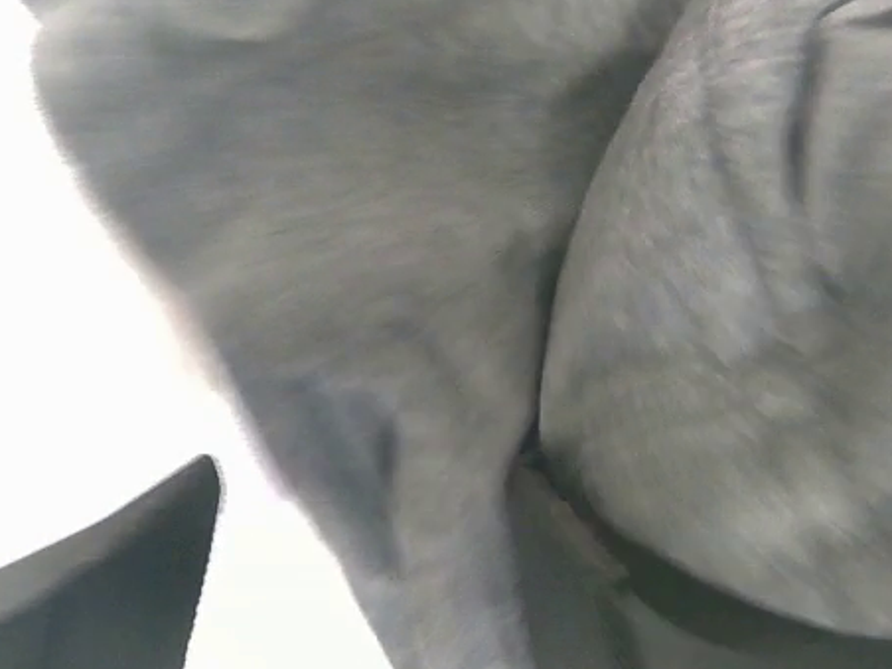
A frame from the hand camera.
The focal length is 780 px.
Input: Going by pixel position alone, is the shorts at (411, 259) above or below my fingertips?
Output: Above
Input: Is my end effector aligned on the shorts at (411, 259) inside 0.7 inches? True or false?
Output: False
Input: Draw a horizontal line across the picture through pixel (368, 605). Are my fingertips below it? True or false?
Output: False
